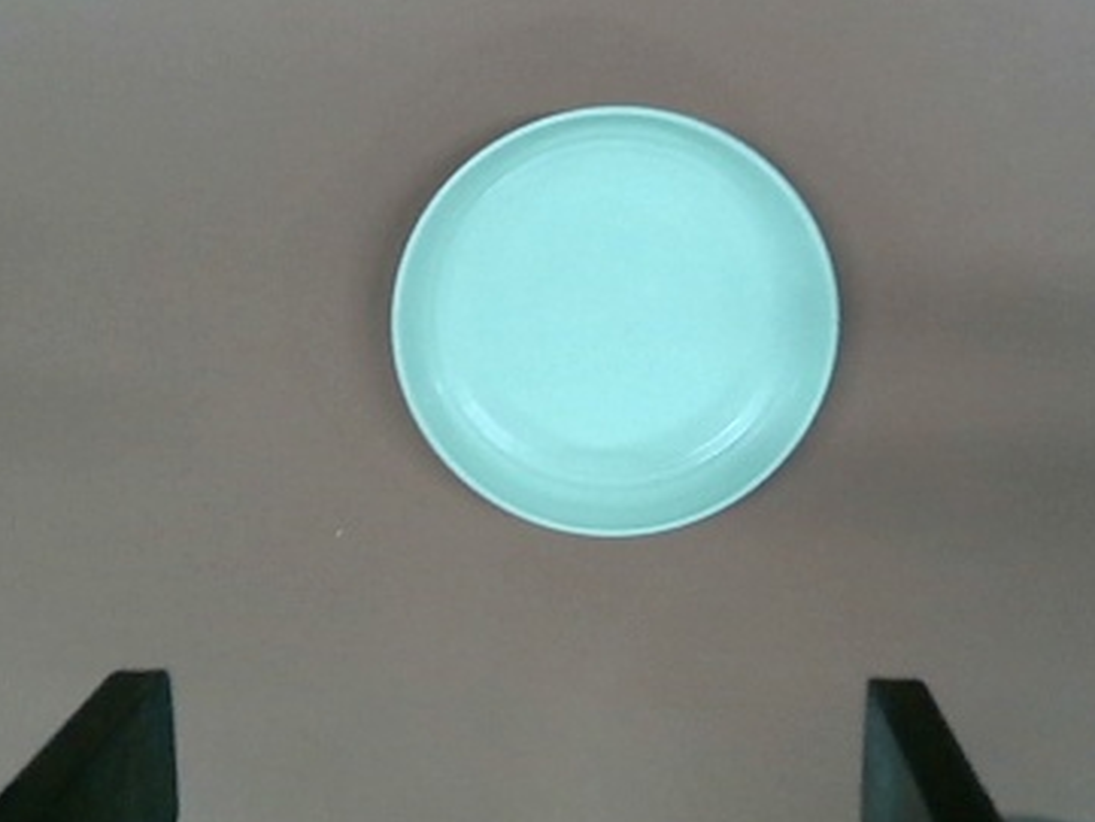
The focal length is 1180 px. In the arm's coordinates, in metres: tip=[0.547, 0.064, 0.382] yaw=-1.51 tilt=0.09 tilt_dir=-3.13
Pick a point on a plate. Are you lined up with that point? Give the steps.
Plate: pixel (617, 286)
Spot straight below the gripper: (579, 242)
Gap right in the picture ≈ 0.018 m
Gap up in the picture ≈ -0.020 m
Picture right, in the arm's axes = (cos(yaw), sin(yaw)) = (cos(-1.51), sin(-1.51)) = (0.061, -0.998)
Picture up, in the arm's axes = (-sin(yaw), cos(yaw)) = (0.998, 0.061)
Move = gap right × picture right + gap up × picture up = 0.018 × (0.061, -0.998) + (-0.020) × (0.998, 0.061) = (-0.019, -0.019) m
Target = tip + move = (0.547, 0.064) + (-0.019, -0.019) = (0.528, 0.045) m
Distance to move = √((-0.019)² + (-0.019)²) = 0.027 m
Lined up (within 0.02 m)? 0.027 ≥ 0.02, so no
